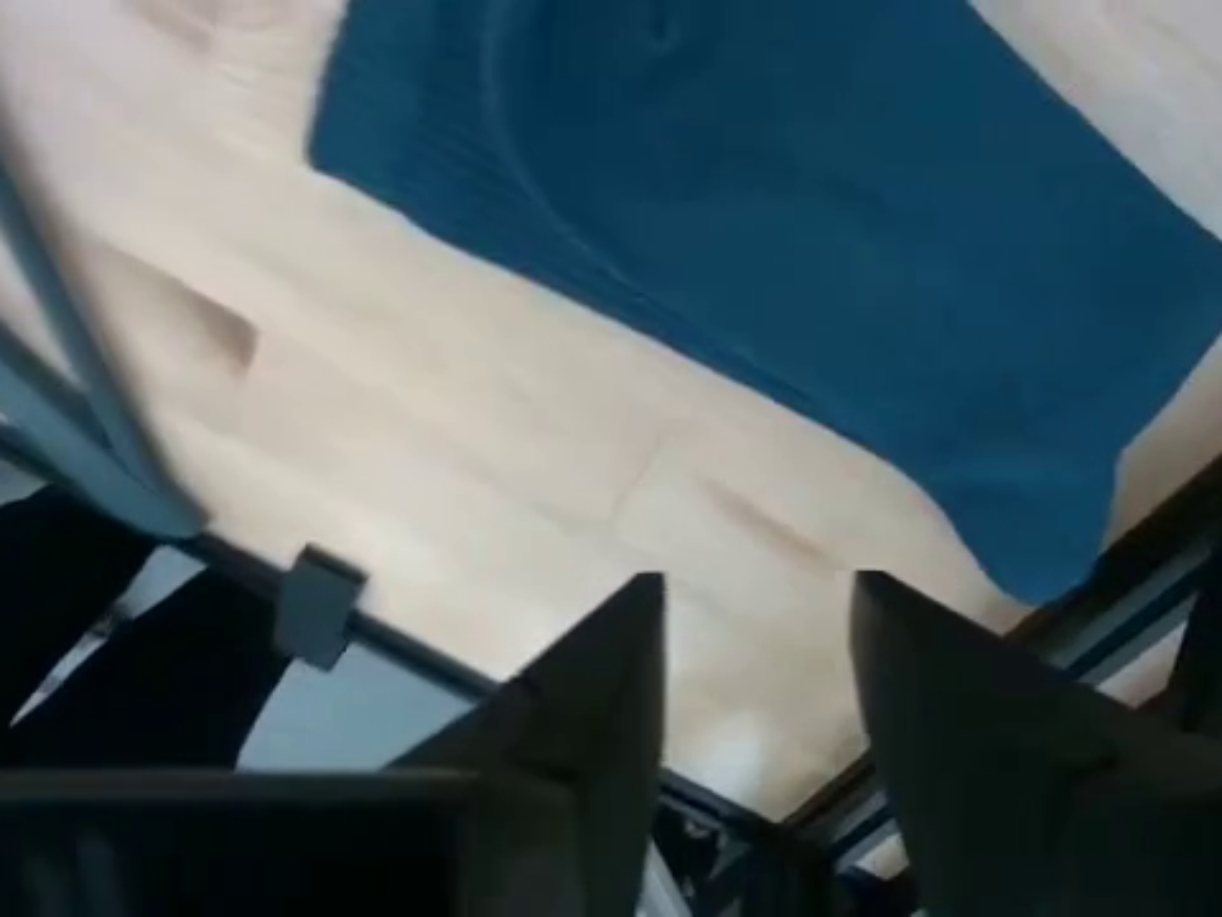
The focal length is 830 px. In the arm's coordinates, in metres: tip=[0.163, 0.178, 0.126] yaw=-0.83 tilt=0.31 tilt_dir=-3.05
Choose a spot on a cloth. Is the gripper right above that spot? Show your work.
Cloth: pixel (800, 230)
Going straight down, the gripper lands at: (810, 269)
Offset right in the picture ≈ -0.004 m
Offset up in the picture ≈ 0.009 m
Picture right, in the arm's axes = (cos(yaw), sin(yaw)) = (cos(-0.83), sin(-0.83)) = (0.675, -0.738)
Picture up, in the arm's axes = (-sin(yaw), cos(yaw)) = (0.738, 0.675)
Move = offset right × picture right + offset up × picture up = -0.004 × (0.675, -0.738) + 0.009 × (0.738, 0.675) = (0.004, 0.009) m
Goal = tip + move = (0.163, 0.178) + (0.004, 0.009) = (0.167, 0.187) m
Distance to move = √(0.004² + 0.009²) = 0.010 m
Lined up (within 0.02 m)? 0.010 < 0.02, so yes
